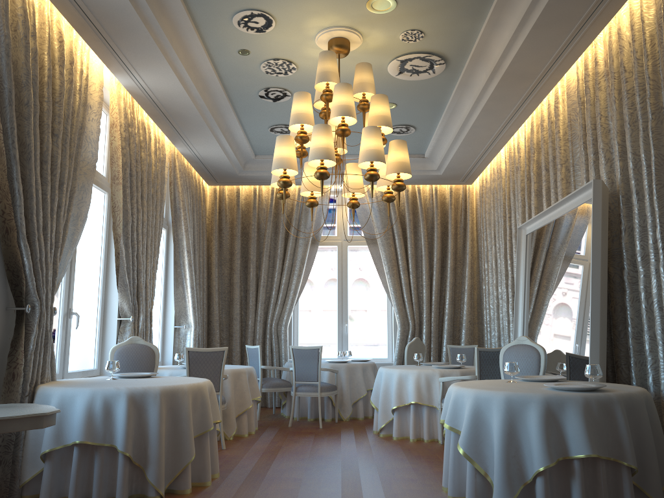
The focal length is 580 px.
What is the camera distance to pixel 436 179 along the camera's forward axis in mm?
10449

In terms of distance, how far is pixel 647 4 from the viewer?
4890 millimetres

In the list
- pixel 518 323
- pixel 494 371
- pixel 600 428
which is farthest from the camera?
pixel 518 323

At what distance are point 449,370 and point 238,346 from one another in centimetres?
457

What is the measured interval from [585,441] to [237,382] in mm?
4504

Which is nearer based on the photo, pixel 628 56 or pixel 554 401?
pixel 554 401

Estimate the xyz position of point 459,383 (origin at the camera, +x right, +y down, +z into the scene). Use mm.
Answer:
(1055, 1114, 4763)

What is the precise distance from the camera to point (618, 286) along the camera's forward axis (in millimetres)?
5328

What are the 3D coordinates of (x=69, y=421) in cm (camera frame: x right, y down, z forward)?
(-198, 130, 433)

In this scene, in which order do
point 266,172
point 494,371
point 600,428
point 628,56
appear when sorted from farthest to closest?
point 266,172 > point 494,371 > point 628,56 > point 600,428

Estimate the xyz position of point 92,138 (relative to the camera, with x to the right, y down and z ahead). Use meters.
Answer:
(-2.51, -1.16, 6.02)

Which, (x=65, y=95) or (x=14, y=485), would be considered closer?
(x=14, y=485)

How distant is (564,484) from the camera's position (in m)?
3.85

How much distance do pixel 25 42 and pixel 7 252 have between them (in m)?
1.71

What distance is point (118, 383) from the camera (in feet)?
15.4

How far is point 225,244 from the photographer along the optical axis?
35.7 ft

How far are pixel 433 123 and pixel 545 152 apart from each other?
5.98 feet

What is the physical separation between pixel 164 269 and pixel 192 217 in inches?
37.9

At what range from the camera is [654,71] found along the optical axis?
188 inches

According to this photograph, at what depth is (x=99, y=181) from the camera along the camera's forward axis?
684 centimetres

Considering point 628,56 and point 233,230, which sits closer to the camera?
point 628,56

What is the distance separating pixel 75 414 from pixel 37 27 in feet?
11.0

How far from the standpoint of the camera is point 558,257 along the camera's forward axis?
6.12m
